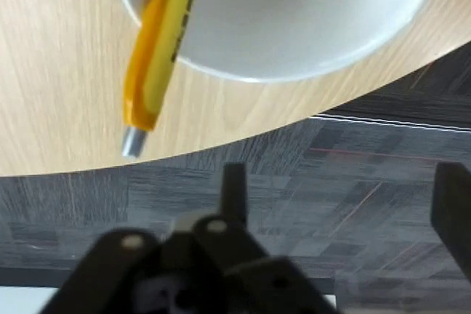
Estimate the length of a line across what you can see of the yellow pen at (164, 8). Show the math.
True size ~ 1.3 cm
Endpoints: (146, 3), (188, 16)
Size in pixels = sqrt((188 - 146)**2 + (16 - 3)**2) = 44 px
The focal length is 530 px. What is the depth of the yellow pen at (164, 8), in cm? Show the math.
Depth = focal length * true size / size in pixels = 530 * 1.3 / 44 = 15.7 cm
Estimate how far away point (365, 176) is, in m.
2.006
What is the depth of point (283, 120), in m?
0.386
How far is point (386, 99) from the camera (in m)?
1.589
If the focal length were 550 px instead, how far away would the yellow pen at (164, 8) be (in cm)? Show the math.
Depth = focal length * true size / size in pixels = 550 * 1.3 / 44 = 16.2 cm
